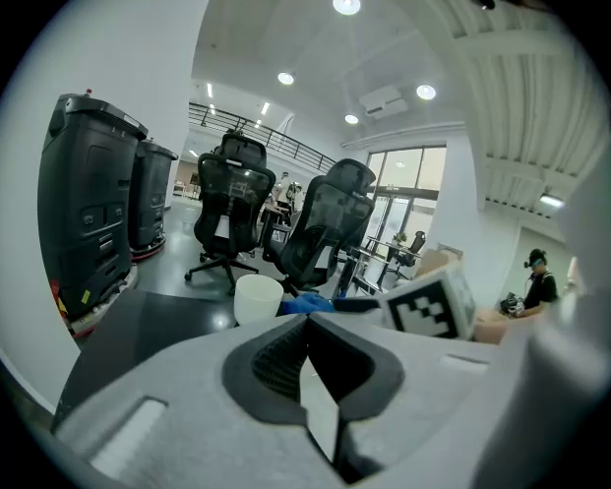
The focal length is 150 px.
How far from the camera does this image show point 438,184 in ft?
11.606

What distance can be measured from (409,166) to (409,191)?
1.009m

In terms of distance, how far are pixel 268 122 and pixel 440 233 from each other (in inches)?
276.55

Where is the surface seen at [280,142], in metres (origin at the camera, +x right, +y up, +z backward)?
(-0.969, 3.996, -5.087)

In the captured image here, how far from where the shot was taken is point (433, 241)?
3405 millimetres

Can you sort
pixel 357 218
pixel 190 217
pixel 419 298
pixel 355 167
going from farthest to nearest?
1. pixel 190 217
2. pixel 357 218
3. pixel 355 167
4. pixel 419 298

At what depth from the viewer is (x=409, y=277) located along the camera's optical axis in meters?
3.364

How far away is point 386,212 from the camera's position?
5018mm

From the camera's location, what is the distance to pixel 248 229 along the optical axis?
1.042 m

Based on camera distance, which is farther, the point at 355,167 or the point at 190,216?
the point at 190,216

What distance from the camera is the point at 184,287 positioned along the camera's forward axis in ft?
3.014

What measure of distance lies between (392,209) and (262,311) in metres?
5.863

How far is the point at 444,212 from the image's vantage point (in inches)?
125.90

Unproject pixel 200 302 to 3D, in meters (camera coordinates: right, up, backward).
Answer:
(-0.201, -0.111, -0.240)

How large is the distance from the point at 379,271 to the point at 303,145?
539.5cm

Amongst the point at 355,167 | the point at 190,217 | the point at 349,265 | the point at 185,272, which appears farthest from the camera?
the point at 190,217

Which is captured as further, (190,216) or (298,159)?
(298,159)

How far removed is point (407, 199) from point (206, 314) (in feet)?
19.277

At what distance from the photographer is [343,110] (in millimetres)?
4557

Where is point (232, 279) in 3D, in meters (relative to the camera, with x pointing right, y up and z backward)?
(-0.585, -0.285, -1.111)

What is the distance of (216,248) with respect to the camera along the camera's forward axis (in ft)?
3.143

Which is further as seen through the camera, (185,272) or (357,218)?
(185,272)

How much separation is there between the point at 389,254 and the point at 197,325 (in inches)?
83.32
